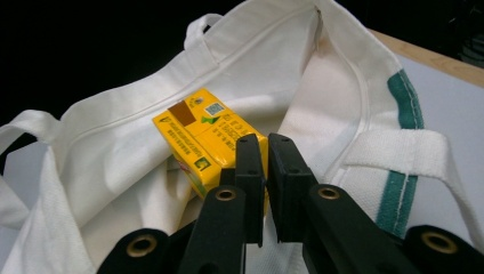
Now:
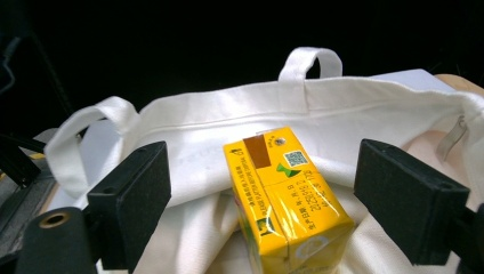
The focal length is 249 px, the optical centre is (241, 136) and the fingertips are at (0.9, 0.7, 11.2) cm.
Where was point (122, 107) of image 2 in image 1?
[39, 118]
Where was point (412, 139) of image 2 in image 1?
[308, 54]
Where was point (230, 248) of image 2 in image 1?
[191, 213]
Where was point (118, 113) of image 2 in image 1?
[36, 124]
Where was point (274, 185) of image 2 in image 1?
[202, 133]
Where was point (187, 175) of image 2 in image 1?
[126, 159]
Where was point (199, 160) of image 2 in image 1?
[133, 143]
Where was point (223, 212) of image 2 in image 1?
[175, 184]
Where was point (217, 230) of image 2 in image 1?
[174, 198]
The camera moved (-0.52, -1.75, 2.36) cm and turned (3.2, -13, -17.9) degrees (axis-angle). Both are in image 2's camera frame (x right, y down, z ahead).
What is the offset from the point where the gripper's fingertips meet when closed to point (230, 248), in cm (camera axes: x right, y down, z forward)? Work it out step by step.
In image 1: (191, 213)
Lens distortion: small
With the camera's turn undone = (191, 213) rotated by (-3.2, 13, 17.9) degrees = (224, 215)
Shift in y = 215 − 248 = -33 px
Pixels from centre = 215 − 136 = 79 px
Depth = (focal length × move down − pixels from centre × move ahead) ÷ shift = (249 × (-1.75) − 79 × 2.36) ÷ (-33) = (-435.75 − 186.44) ÷ (-33) = -622.19 ÷ (-33) = 18.9 cm
Right of the camera = (x − centre x) × depth ÷ focal length = (230 − 241) × 18.9 ÷ 249 = -0.8 cm
Down from the camera = (y − centre y) × depth ÷ focal length = (248 − 136) × 18.9 ÷ 249 = 8.5 cm
Offset = (right, down, depth) − fingertips = (-0.8, 8.5, 18.9) − (0.9, 0.7, 11.2) = (-1.7, 7.8, 7.7) cm
Between the fingers? no
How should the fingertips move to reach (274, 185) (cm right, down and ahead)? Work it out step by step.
In image 1: (202, 133)
Lens distortion: small
With the camera's turn undone = (202, 133) rotated by (-3.2, 13, 17.9) degrees = (259, 144)
Shift in y = 144 − 185 = -41 px
Pixels from centre = 144 − 136 = 8 px
Depth = (focal length × move down − pixels from centre × move ahead) ÷ shift = (249 × (-1.75) − 8 × 2.36) ÷ (-41) = (-435.75 − 18.88) ÷ (-41) = -454.63 ÷ (-41) = 11.1 cm
Right of the camera = (x − centre x) × depth ÷ focal length = (274 − 241) × 11.1 ÷ 249 = 1.5 cm
Down from the camera = (y − centre y) × depth ÷ focal length = (185 − 136) × 11.1 ÷ 249 = 2.2 cm
Offset = (right, down, depth) − fingertips = (1.5, 2.2, 11.1) − (0.9, 0.7, 11.2) = (0.6, 1.5, -0.1) cm
Between the fingers? maybe
